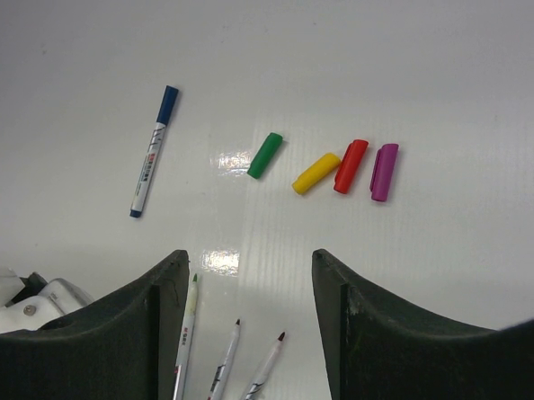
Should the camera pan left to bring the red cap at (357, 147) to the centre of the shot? no
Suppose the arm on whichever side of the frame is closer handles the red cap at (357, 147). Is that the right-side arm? yes
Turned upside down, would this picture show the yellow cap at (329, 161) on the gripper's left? yes
